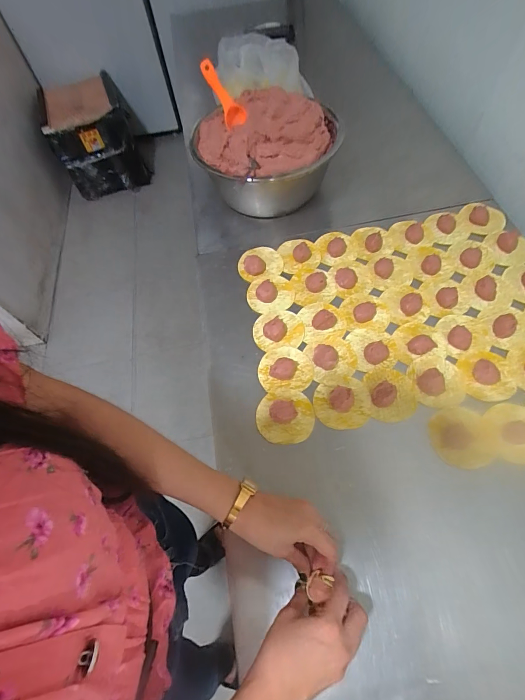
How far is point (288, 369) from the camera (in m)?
0.528
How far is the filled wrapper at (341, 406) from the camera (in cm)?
50.5
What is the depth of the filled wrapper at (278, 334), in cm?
57.0
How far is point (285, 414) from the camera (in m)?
0.488
